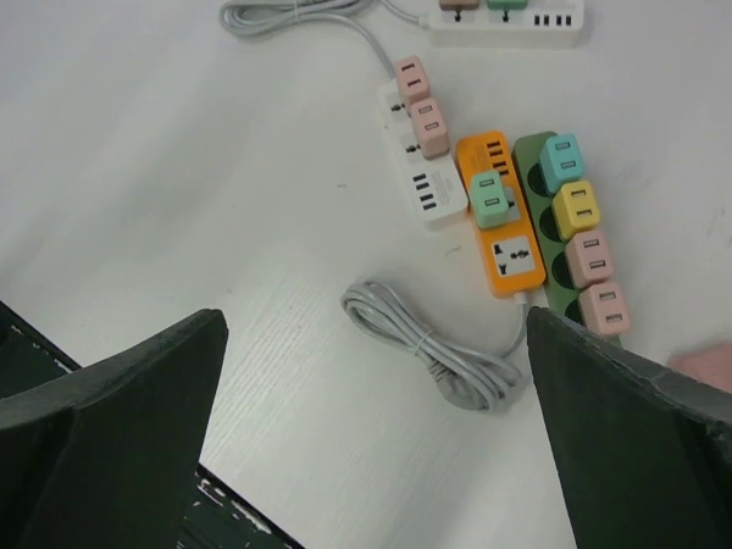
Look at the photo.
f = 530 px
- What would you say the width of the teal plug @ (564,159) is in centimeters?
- 3.4cm
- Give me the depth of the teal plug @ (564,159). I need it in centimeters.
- Close to 44.8cm.
